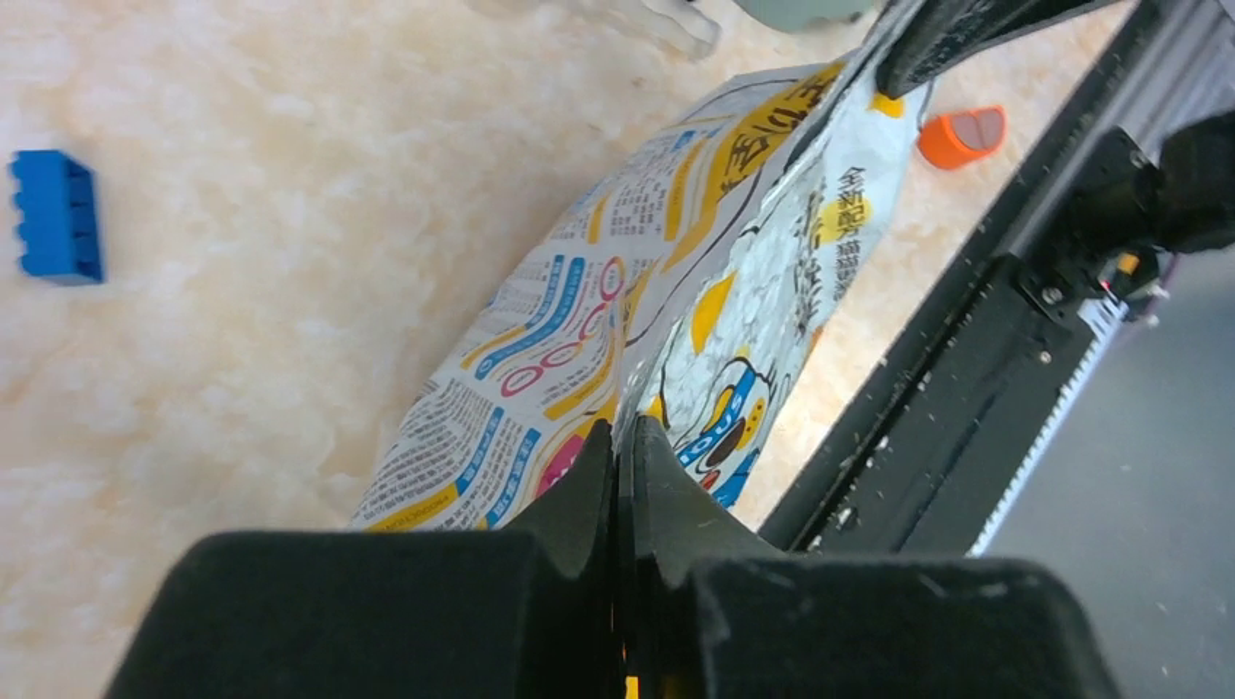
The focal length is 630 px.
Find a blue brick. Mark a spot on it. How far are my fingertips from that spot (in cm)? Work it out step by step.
Where the fingertips would meet: pixel (627, 431), depth ≈ 14.9 cm
Blue brick: pixel (53, 200), depth ≈ 31.4 cm
Ahead = object depth − fingertip depth = 31.4 − 14.9 = 16.5 cm
Right of the fingertips ≈ -29.0 cm
Down from the fingertips ≈ -9.5 cm
Total distance = √(ahead² + right² + down²) = √(16.5² + (-29.0)² + (-9.5)²) = 34.7 cm
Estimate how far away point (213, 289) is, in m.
0.359
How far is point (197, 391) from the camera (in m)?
0.354
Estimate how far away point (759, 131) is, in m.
0.202
